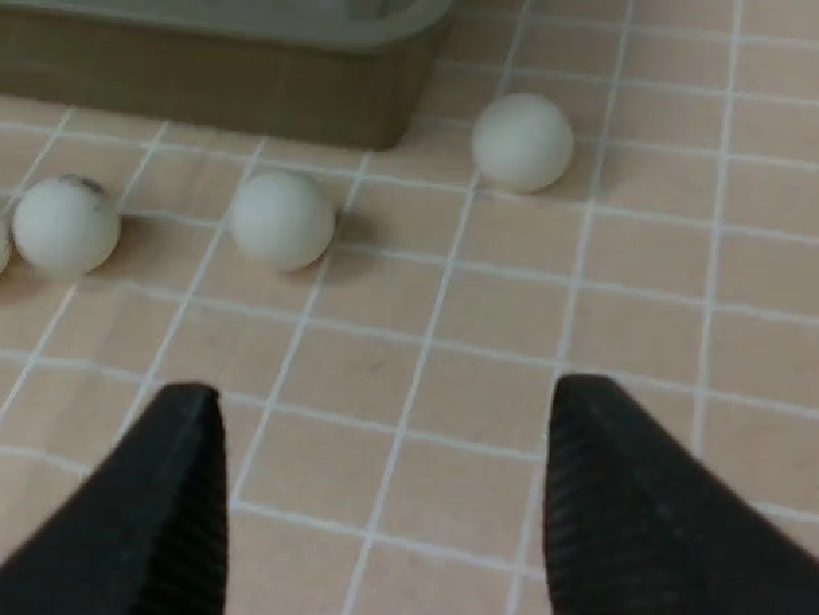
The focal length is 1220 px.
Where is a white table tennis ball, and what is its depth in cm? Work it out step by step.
Pixel: (522, 132)
Opposite edges: (472, 143), (573, 143)
Span in the image = 573 − 472 = 101 px
Real span ≈ 3.9 cm
Depth = focal length × real span / span in the image = 1220 × 3.9 / 101 = 47.1 cm
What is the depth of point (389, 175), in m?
0.512
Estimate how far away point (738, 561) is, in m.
0.083
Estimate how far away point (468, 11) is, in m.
0.588
